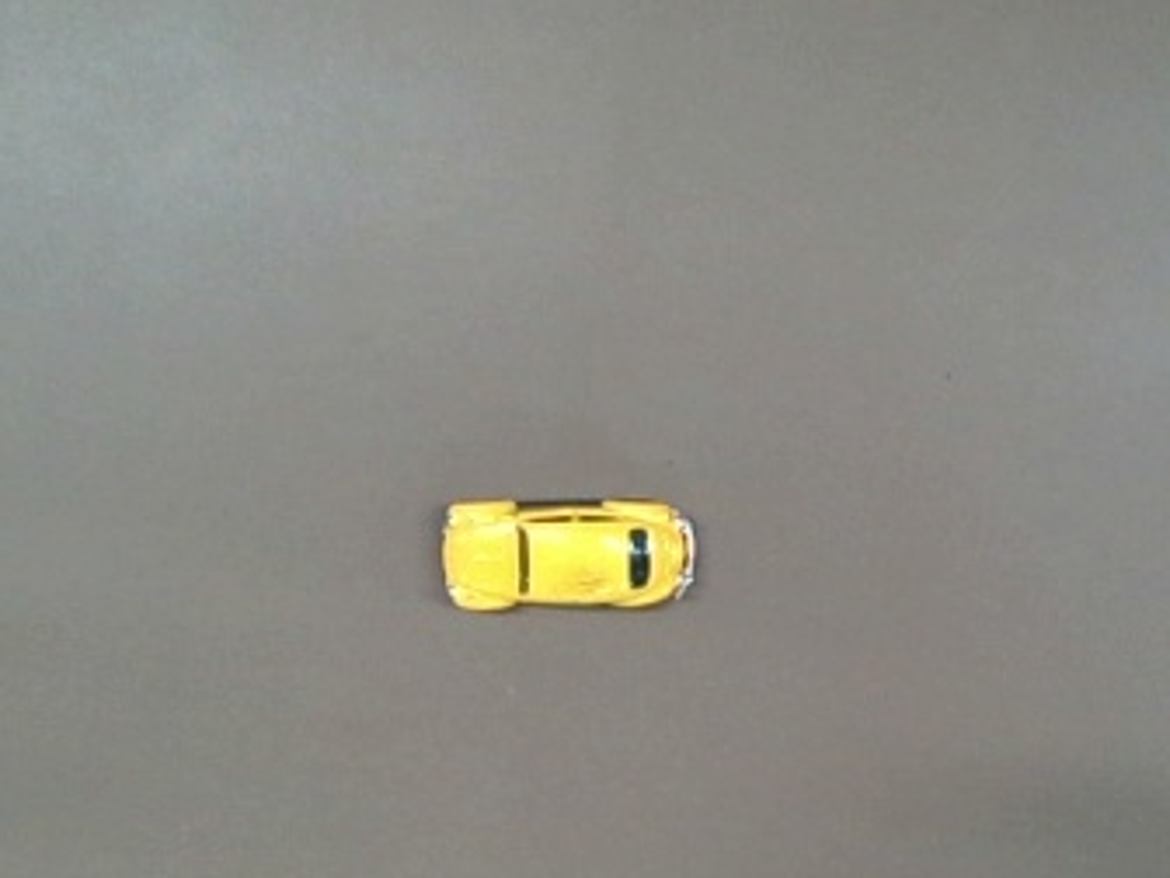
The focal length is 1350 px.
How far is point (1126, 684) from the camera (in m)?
0.608
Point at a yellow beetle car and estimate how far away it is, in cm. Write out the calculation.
Position in the image: (621, 552)
Edge pixels: (443, 556), (694, 551)
Apparent size = √((694 - 443)² + (556 - 551)²) = 251 px
Physical size ≈ 10.8 cm
Depth = focal length · physical size / apparent size = 1350 · 10.8 / 251 = 58.1 cm
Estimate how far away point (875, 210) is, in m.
0.584
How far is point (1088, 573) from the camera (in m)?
0.601
